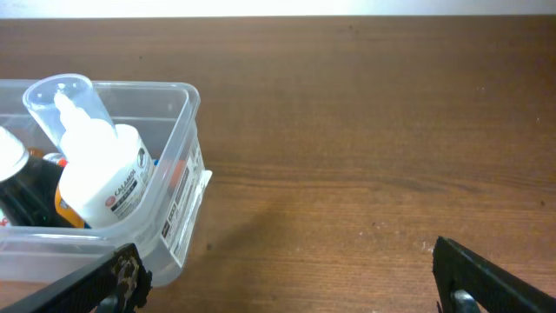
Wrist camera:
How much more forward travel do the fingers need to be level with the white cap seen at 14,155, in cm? 8.0 cm
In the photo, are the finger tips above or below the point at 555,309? above
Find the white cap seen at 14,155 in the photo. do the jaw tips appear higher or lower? lower
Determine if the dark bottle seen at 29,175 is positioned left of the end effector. yes
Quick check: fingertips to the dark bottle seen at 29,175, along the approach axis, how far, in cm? 8.1 cm
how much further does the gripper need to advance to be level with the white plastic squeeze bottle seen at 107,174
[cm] 6.7 cm
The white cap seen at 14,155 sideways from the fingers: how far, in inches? 6.2 in left
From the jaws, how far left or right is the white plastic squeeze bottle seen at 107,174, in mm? 95 mm left
